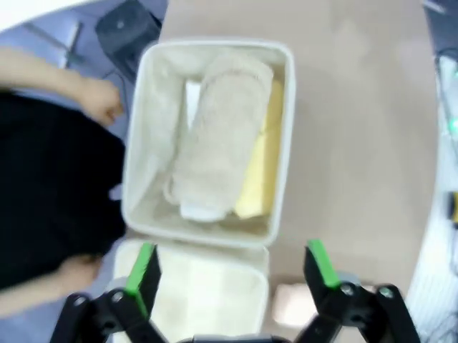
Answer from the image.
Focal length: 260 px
Find the true width of the tan terry-cloth towel roll.
Answer: Approximately 0.079 metres.
longest dimension the tan terry-cloth towel roll
Answer: Approximately 0.204 metres.
which is deeper the tan terry-cloth towel roll or the yellow towel at (255,201)
Answer: The yellow towel.
